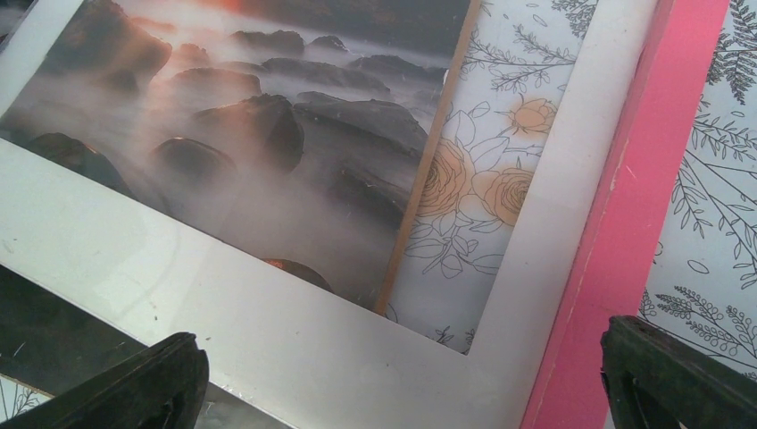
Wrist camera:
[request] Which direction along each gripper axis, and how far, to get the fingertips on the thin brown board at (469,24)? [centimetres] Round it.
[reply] right: 4 cm, up: 8 cm, forward: 14 cm
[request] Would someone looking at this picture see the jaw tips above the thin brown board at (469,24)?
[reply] no
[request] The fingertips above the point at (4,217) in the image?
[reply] no
